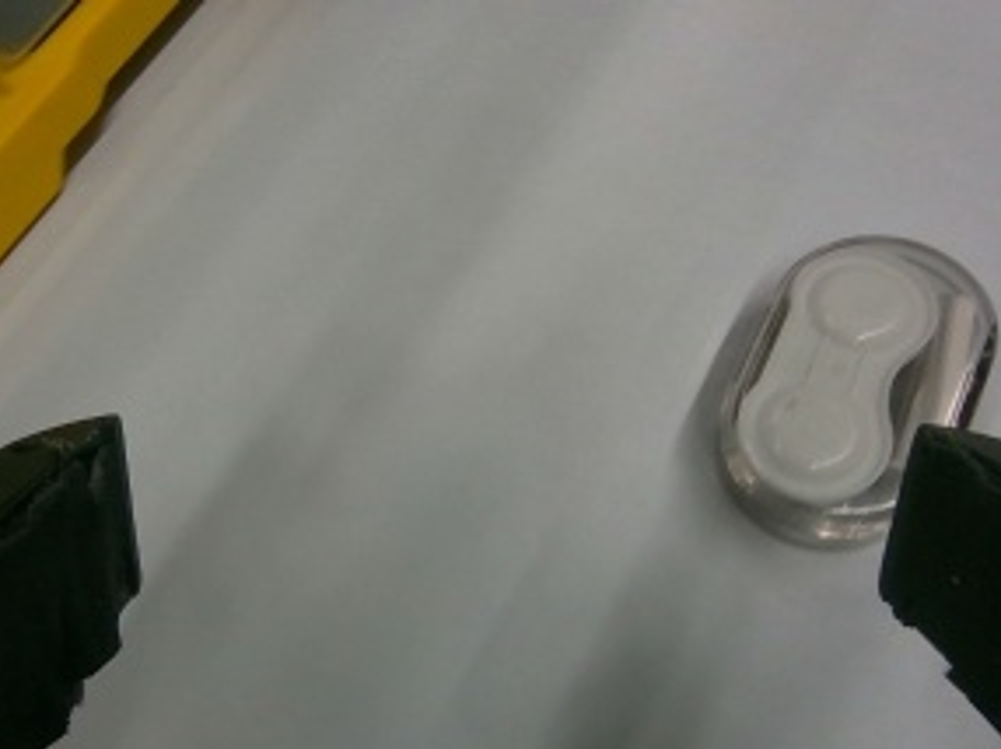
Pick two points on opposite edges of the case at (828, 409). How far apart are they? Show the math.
Real span ≈ 6.6 cm
Opposite edges: (751, 512), (945, 255)
Span in the image = √((945 - 751)² + (512 - 255)²) = 322 px
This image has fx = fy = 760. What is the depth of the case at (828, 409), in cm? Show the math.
Depth = focal length · real span / span in the image = 760 · 6.6 / 322 = 15.6 cm
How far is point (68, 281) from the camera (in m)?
0.210
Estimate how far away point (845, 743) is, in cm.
13.7
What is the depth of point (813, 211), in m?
0.181
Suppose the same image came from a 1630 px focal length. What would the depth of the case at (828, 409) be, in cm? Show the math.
Depth = focal length · real span / span in the image = 1630 · 6.6 / 322 = 33.4 cm
